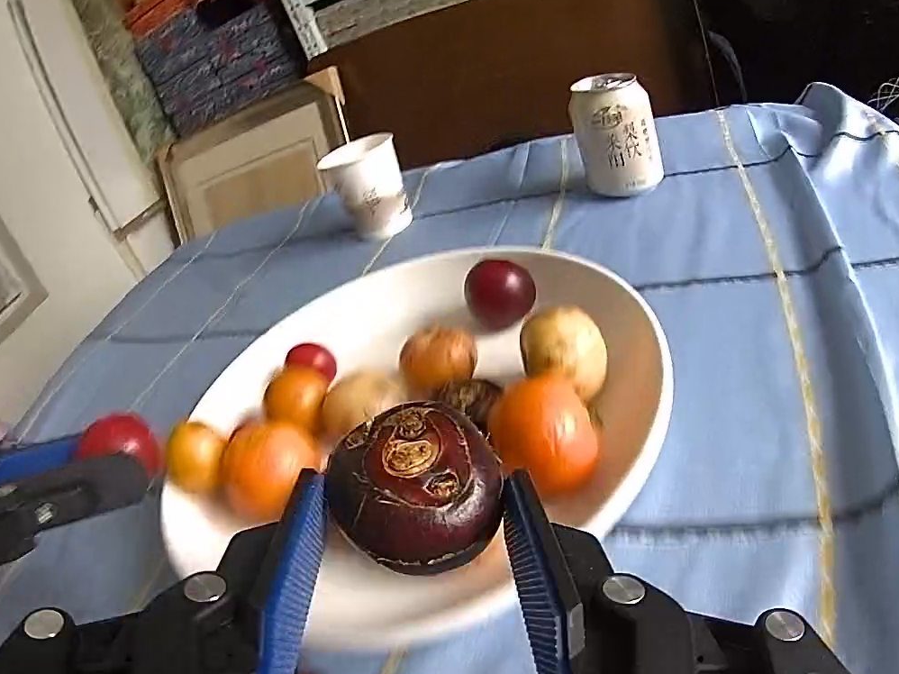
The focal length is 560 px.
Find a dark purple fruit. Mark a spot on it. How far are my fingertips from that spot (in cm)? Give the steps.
Where the fingertips would meet: at (421, 497), depth ≈ 12.9 cm
Dark purple fruit: at (416, 489), depth ≈ 11.2 cm
Forward = object depth − fingertip depth = 11.2 − 12.9 = -1.7 cm
Right of the fingertips ≈ -0.1 cm
Down from the fingertips ≈ -0.7 cm
Total distance = √(forward² + right² + down²) = √((-1.7)² + (-0.1)² + (-0.7)²) = 1.8 cm
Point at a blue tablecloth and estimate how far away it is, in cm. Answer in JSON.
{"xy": [865, 379], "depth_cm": 18.4}
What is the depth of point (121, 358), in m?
0.512
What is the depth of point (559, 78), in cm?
109.7
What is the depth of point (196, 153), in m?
1.461
